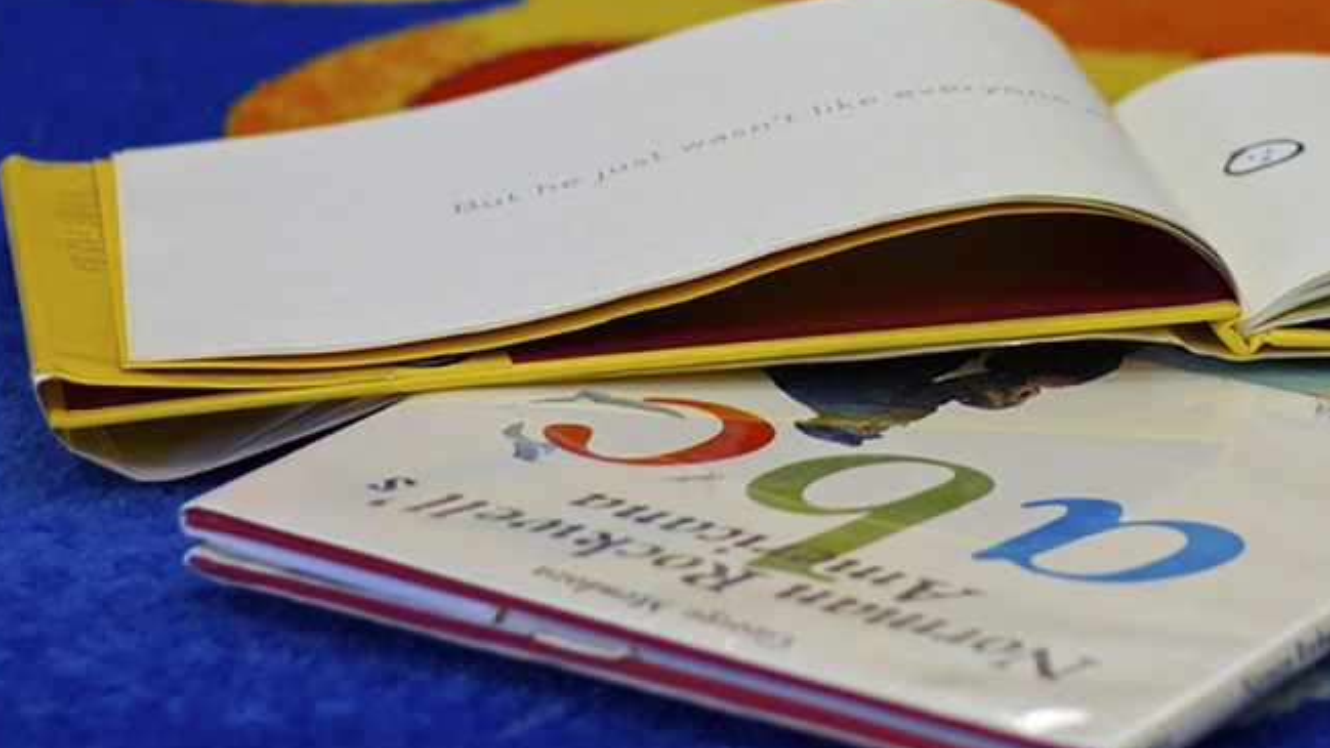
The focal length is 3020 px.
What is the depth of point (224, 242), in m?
0.732
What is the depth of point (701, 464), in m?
0.663
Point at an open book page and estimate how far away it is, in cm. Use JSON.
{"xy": [611, 175], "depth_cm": 74.4}
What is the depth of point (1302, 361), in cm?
72.1
